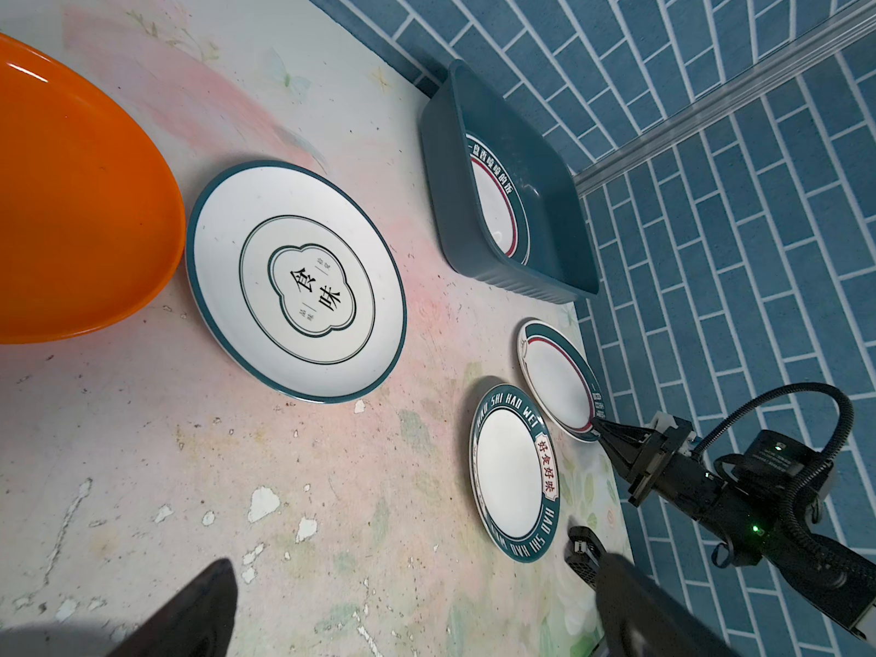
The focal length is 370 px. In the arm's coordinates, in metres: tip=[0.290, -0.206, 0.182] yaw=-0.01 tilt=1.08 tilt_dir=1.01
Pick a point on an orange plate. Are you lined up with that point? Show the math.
Orange plate: at (44, 215)
Where the gripper would land, going straight down: (195, 544)
Gap right in the image ≈ -0.102 m
Gap up in the image ≈ 0.149 m
Image right, in the arm's axes = (cos(yaw), sin(yaw)) = (cos(-0.01), sin(-0.01)) = (1.000, -0.010)
Image up, in the arm's axes = (-sin(yaw), cos(yaw)) = (0.010, 1.000)
Move = gap right × image right + gap up × image up = -0.102 × (1.000, -0.010) + 0.149 × (0.010, 1.000) = (-0.101, 0.150) m
Target = tip + move = (0.290, -0.206) + (-0.101, 0.150) = (0.189, -0.056) m
Distance to move = √((-0.101)² + 0.150²) = 0.181 m
Lined up (within 0.02 m)? 0.181 ≥ 0.02, so no
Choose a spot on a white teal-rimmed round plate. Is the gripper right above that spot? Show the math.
White teal-rimmed round plate: at (288, 258)
Where the gripper would land, going straight down: (195, 544)
Gap right in the image ≈ 0.025 m
Gap up in the image ≈ 0.187 m
Image right, in the arm's axes = (cos(yaw), sin(yaw)) = (cos(-0.01), sin(-0.01)) = (1.000, -0.010)
Image up, in the arm's axes = (-sin(yaw), cos(yaw)) = (0.010, 1.000)
Move = gap right × image right + gap up × image up = 0.025 × (1.000, -0.010) + 0.187 × (0.010, 1.000) = (0.027, 0.187) m
Target = tip + move = (0.290, -0.206) + (0.027, 0.187) = (0.317, -0.019) m
Distance to move = √(0.027² + 0.187²) = 0.189 m
Lined up (within 0.02 m)? 0.189 ≥ 0.02, so no
